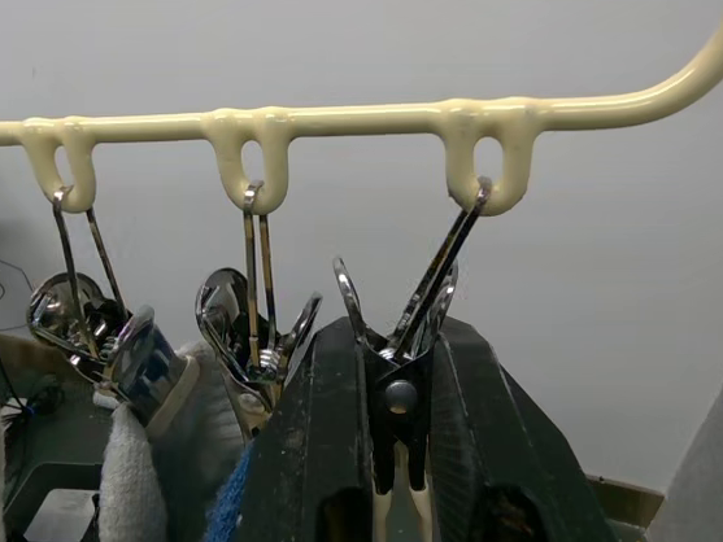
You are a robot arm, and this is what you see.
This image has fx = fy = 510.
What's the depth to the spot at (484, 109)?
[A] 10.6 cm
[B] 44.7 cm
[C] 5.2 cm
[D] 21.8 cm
[A] 10.6 cm
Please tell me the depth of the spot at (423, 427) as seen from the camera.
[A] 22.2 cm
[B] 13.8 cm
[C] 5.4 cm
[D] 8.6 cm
[D] 8.6 cm
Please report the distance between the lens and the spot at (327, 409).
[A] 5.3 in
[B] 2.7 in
[B] 2.7 in
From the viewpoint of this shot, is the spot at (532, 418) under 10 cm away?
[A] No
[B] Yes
[B] Yes
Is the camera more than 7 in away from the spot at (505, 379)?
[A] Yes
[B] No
[B] No
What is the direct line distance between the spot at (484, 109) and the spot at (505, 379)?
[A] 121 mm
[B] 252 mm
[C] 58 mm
[C] 58 mm
